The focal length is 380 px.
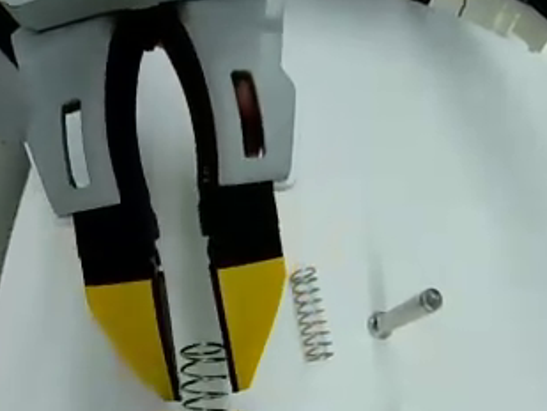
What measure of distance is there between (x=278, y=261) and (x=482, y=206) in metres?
0.247

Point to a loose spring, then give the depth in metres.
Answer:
(312, 314), 0.202 metres

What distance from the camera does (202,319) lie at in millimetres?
192

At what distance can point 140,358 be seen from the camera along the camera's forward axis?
0.103 m

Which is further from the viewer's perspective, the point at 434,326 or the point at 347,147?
the point at 347,147

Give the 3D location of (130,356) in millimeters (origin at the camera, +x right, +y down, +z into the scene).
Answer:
(-43, 46, 102)

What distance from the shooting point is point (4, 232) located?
0.223 metres

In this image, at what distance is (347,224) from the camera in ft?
0.793

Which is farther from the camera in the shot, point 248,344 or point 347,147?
point 347,147

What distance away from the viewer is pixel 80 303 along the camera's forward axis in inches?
7.10

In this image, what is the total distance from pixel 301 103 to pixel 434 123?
129 millimetres

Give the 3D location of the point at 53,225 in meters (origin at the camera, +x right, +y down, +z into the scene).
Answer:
(-0.132, 0.010, 0.200)

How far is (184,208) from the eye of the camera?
223 mm

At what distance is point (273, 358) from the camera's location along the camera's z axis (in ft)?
0.620

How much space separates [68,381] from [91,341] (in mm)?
26

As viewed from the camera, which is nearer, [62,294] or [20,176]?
[62,294]

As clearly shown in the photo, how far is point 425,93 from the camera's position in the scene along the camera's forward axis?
1.120 ft

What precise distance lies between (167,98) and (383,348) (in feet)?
0.743
